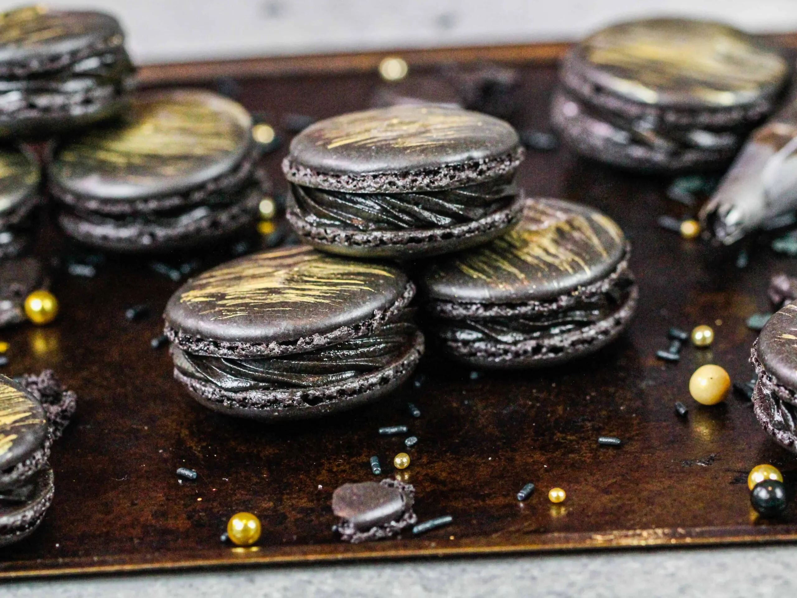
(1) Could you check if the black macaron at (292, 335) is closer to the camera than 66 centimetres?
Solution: Yes.
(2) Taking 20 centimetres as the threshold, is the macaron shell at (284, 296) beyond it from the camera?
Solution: Yes.
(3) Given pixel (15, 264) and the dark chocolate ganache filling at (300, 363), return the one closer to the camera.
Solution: The dark chocolate ganache filling at (300, 363).
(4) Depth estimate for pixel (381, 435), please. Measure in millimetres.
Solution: 273 millimetres.
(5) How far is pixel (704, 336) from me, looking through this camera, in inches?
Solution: 11.6 inches.
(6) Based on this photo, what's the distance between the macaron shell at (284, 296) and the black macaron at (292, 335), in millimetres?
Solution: 9 millimetres.
